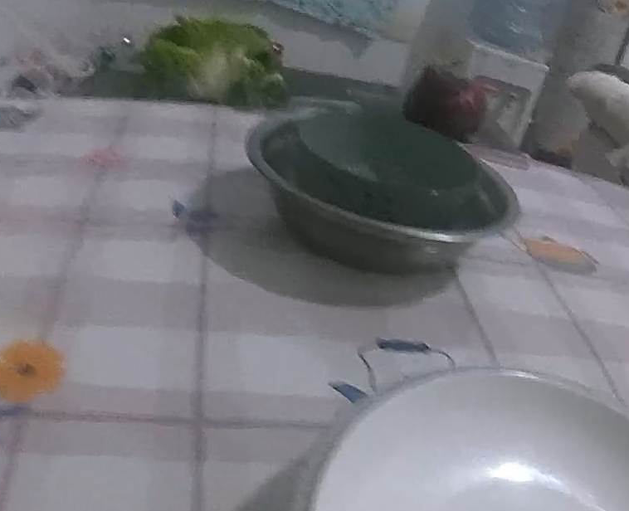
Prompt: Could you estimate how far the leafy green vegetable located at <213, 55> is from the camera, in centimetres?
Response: 67.0 centimetres

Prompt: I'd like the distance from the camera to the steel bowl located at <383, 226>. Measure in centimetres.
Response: 31.3 centimetres

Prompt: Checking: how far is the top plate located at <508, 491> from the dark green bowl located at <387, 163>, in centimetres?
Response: 21.8 centimetres

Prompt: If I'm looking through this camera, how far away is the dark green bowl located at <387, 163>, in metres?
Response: 0.373 metres

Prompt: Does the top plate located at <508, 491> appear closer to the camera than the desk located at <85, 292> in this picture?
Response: yes

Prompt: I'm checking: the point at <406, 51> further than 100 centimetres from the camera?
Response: yes

